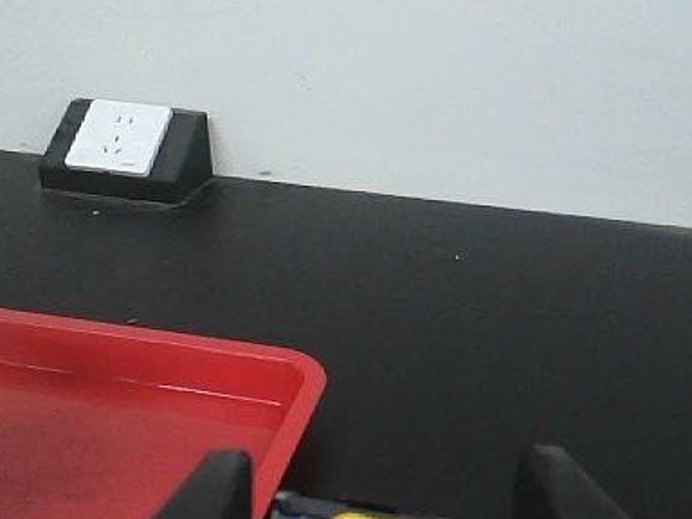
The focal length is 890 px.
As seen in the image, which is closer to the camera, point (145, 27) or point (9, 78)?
point (145, 27)

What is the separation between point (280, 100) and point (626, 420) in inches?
19.57

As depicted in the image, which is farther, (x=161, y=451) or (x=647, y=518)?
(x=161, y=451)

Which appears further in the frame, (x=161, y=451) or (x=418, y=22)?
(x=418, y=22)

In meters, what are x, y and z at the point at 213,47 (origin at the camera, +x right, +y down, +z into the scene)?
(-0.132, -0.211, 0.909)

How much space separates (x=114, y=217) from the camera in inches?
33.86

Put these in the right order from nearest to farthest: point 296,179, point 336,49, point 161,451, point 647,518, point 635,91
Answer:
point 647,518
point 161,451
point 635,91
point 336,49
point 296,179

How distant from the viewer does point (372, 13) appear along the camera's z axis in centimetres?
85.2

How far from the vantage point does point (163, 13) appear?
906 mm

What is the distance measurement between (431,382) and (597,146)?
0.357 metres

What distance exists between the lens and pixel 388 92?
882 mm

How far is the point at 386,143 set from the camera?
0.905 metres

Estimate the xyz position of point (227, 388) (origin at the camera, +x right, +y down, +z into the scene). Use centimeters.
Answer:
(-7.8, 8.6, 59.3)

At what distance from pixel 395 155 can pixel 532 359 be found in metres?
0.332

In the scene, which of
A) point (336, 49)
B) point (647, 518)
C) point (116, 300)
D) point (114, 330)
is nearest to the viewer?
point (647, 518)

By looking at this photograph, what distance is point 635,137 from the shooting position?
33.06 inches

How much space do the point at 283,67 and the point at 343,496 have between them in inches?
20.21

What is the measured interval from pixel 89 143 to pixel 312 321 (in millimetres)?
362

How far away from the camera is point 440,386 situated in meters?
0.610

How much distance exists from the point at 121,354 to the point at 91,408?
4.2 cm

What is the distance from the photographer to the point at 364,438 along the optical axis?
55.7 cm

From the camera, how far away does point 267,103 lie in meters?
0.920

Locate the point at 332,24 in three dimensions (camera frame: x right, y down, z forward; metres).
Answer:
(-0.013, -0.225, 0.866)
